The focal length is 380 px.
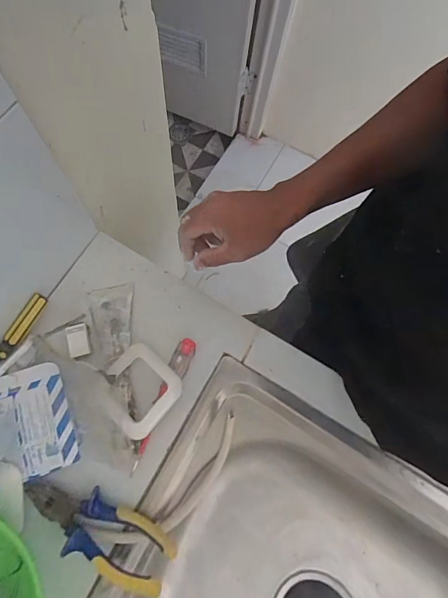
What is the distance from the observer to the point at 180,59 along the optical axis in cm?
117.6

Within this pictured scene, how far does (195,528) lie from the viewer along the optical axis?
0.559 m

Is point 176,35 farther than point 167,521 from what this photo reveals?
Yes

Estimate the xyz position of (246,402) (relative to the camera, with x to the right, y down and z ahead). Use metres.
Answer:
(0.022, 0.113, 0.491)

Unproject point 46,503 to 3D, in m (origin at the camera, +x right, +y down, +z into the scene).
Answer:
(-0.189, 0.206, 0.433)

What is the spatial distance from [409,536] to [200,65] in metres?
1.287

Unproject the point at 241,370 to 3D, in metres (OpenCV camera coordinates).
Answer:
(0.016, 0.078, 0.496)

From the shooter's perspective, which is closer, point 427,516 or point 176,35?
point 427,516

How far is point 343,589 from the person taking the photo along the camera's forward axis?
1.915ft

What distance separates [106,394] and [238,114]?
1278mm

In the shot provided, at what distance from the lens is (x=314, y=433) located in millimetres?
493

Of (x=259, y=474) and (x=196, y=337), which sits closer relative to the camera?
(x=196, y=337)

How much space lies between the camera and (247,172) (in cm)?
149.4

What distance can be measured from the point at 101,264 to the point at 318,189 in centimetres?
29.6

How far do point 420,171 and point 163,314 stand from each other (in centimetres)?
32.9

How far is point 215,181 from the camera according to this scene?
1.467m

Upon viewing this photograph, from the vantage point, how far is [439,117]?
1.201ft

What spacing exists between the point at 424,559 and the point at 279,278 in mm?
486

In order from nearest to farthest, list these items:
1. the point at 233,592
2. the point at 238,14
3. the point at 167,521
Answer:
the point at 167,521
the point at 233,592
the point at 238,14

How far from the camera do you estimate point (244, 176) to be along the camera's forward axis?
1493 mm

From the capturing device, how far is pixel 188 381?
486mm

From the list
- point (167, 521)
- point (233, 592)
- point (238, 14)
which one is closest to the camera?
point (167, 521)

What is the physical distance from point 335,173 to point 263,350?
22.6cm
